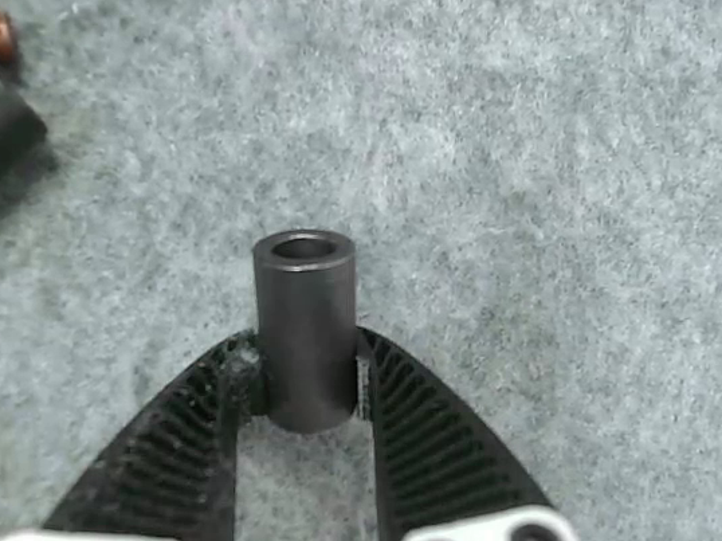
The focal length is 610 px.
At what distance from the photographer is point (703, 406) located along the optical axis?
18.5 cm

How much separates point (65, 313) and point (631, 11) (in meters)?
0.164

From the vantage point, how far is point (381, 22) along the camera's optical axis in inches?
5.56

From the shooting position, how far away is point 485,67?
6.00 inches

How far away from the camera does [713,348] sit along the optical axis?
0.186 m

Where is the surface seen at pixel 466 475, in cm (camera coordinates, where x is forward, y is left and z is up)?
(9.1, -1.6, -3.0)

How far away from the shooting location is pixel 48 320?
0.116m

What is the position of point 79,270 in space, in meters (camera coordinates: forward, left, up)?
(0.117, 0.054, 0.000)

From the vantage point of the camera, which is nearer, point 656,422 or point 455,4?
point 455,4

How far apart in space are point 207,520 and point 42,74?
0.087 metres

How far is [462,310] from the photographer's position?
152mm

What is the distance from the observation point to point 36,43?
0.113 m

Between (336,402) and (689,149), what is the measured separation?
13.2cm

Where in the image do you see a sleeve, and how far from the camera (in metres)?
(307, 320), 0.110 metres

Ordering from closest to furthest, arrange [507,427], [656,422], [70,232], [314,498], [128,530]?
1. [128,530]
2. [70,232]
3. [314,498]
4. [507,427]
5. [656,422]

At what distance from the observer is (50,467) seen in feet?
0.382

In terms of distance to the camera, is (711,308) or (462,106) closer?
(462,106)

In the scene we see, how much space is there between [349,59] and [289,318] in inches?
2.53
